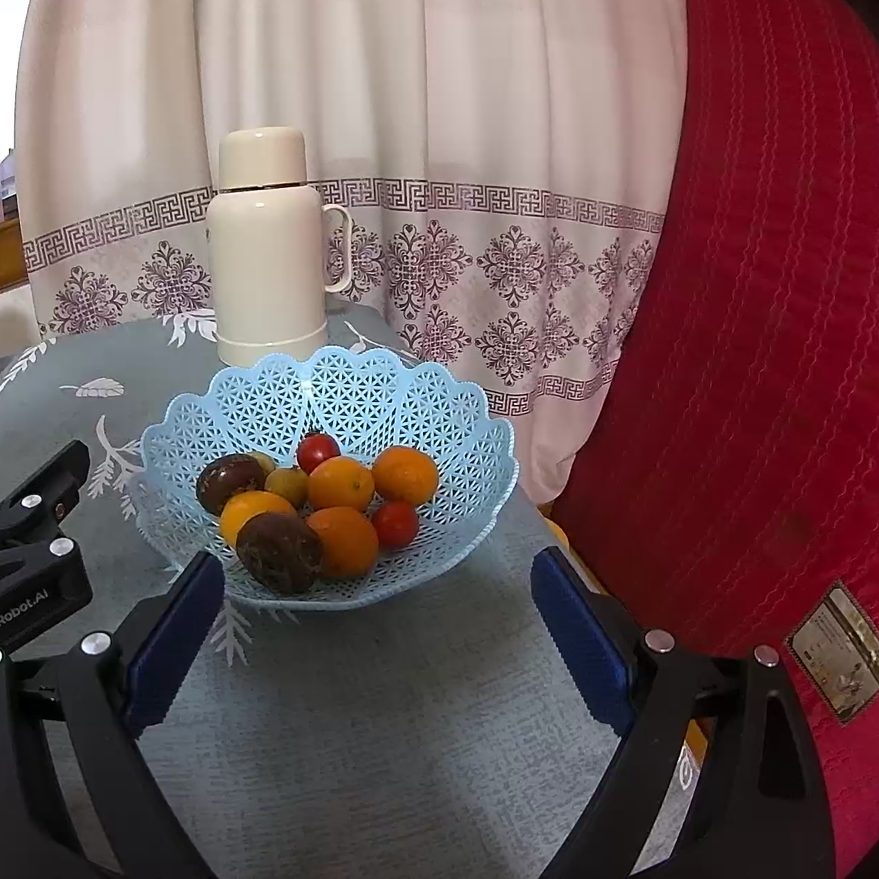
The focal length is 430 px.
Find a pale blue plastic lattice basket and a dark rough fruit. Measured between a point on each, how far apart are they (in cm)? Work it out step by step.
Pale blue plastic lattice basket: pixel (367, 400), depth ≈ 31.5 cm
Dark rough fruit: pixel (279, 549), depth ≈ 17.6 cm
Offset across the image ≈ 8.3 cm
Depth offset = 31.5 - 17.6 = 13.9 cm
Straight-line distance = √(offset across the image² + depth offset²) = √(8.3² + 13.9²) = 16.2 cm
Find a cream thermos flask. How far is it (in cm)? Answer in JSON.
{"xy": [264, 222], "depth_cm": 34.8}
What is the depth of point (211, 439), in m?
0.274
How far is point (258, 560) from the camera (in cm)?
17.7
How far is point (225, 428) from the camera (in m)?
0.284
